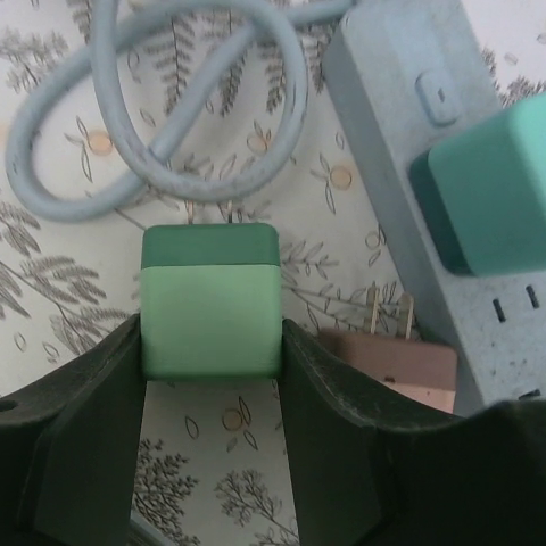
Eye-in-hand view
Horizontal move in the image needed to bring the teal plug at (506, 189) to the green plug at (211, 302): left.
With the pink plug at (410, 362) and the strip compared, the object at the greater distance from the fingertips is the strip.
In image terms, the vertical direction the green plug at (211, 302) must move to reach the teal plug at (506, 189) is up.
